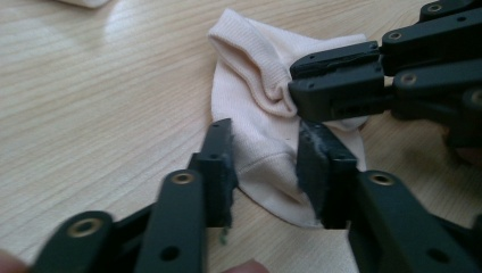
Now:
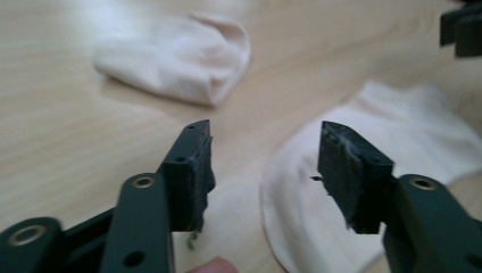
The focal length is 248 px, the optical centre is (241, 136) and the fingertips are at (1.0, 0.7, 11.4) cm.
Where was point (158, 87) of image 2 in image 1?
out of view
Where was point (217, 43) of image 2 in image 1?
out of view
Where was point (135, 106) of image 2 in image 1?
out of view
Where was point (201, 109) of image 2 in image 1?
[77, 11]
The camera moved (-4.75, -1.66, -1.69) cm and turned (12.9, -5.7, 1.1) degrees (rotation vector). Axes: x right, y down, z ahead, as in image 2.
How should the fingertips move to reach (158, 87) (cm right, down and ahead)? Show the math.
Same point in image 1: out of view, so can't triangulate
Depth by eye ≈ 16.0 cm
Right of the camera = (x - centre x) × depth / focal length = (158 - 241) × 16.0 / 248 = -5.4 cm
Down from the camera = (y - centre y) × depth / focal length = (87 - 136) × 16.0 / 248 = -3.2 cm
From the fingertips = (right, down, depth) - fingertips = (-5.4, -3.2, 16.0) - (1.0, 0.7, 11.4) = (-6.4, -3.9, 4.6) cm
Would the fingertips close on that exact spot? no
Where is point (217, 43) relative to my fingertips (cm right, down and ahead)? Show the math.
Same point in image 1: out of view, so can't triangulate
Depth by eye ≈ 19.0 cm
Right of the camera = (x - centre x) × depth / focal length = (217 - 241) × 19.0 / 248 = -1.8 cm
Down from the camera = (y - centre y) × depth / focal length = (43 - 136) × 19.0 / 248 = -7.1 cm
From the fingertips = (right, down, depth) - fingertips = (-1.8, -7.1, 19.0) - (1.0, 0.7, 11.4) = (-2.8, -7.8, 7.6) cm
Would the fingertips close on that exact spot? no
